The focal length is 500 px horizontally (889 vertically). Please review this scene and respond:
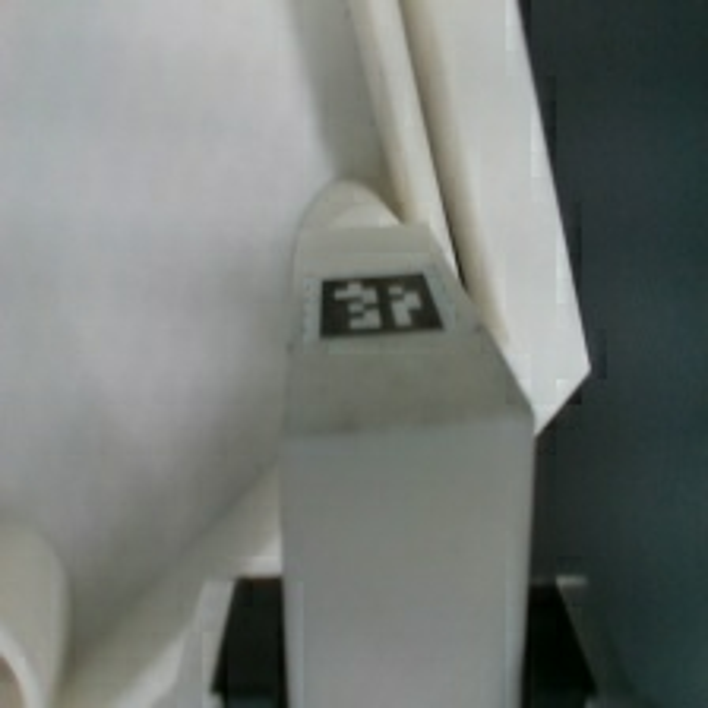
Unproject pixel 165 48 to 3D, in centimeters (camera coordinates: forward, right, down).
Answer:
(13.4, -5.2, -4.5)

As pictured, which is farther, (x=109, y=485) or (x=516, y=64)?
(x=109, y=485)

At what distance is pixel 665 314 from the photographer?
0.185 metres

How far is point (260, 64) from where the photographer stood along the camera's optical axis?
0.458 feet

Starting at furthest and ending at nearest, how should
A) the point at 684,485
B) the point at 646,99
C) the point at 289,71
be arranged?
the point at 684,485 > the point at 646,99 > the point at 289,71

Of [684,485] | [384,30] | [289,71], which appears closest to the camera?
[384,30]

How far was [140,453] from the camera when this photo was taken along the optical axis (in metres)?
0.151

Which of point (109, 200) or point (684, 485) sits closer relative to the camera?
point (109, 200)

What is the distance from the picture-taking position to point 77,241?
0.137 metres

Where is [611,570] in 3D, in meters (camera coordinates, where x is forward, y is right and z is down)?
(0.199, 0.100, 0.049)

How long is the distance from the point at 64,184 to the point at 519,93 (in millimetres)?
122

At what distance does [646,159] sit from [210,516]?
16.1 cm

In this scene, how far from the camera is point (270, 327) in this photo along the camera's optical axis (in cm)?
15.2

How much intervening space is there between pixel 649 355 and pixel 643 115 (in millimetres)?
50

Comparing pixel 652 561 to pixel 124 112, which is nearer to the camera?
pixel 124 112

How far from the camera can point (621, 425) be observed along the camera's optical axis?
0.188 m

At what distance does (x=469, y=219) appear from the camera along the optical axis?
0.439 feet

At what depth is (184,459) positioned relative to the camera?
15.4 centimetres

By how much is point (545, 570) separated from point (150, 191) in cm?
15.7

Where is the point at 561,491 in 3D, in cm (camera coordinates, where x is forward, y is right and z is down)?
(18.7, 7.5, 3.0)

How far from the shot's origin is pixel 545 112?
0.529ft

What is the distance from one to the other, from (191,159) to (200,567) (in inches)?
2.74
